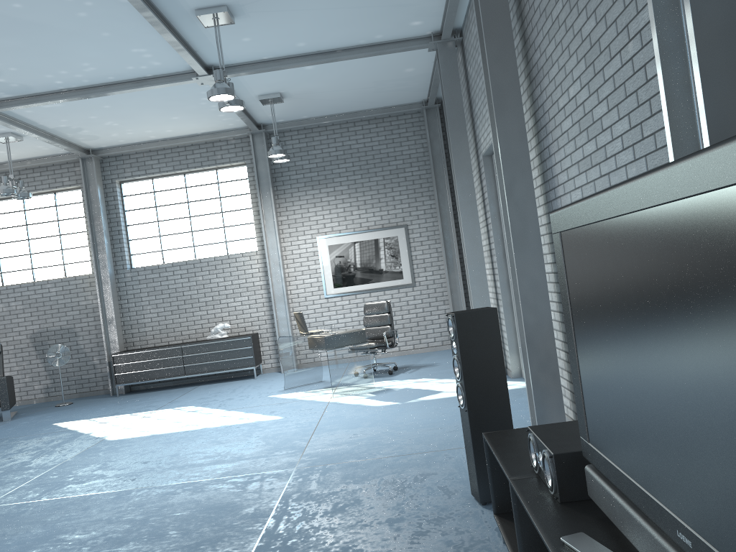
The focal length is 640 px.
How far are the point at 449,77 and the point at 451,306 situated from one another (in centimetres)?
394

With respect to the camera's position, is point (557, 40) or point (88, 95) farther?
point (88, 95)

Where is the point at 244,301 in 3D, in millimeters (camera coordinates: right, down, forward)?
(-2042, 420, 10498)

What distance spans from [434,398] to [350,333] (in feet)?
4.88

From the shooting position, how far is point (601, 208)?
146cm

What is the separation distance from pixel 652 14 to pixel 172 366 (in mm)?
9265

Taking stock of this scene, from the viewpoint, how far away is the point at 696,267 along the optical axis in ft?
3.45

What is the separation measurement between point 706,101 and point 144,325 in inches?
397

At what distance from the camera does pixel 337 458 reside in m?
4.76

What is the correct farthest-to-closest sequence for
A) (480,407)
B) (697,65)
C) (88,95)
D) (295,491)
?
(88,95)
(295,491)
(480,407)
(697,65)

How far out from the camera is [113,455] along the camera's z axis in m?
5.89

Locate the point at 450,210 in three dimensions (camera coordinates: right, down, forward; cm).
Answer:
(131, -105, 1014)

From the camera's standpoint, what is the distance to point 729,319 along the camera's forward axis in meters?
0.97

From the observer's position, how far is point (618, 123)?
9.95 feet

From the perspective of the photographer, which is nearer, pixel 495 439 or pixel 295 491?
pixel 495 439

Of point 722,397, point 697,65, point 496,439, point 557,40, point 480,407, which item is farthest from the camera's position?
point 557,40

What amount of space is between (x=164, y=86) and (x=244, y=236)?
3.55 metres

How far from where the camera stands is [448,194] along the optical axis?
33.0ft

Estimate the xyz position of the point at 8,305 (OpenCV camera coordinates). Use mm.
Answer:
(-5996, 486, 10645)

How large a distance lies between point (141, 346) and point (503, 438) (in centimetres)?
885

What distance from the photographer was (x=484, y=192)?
7218 millimetres

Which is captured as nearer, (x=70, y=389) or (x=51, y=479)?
(x=51, y=479)

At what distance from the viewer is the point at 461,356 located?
3423 mm
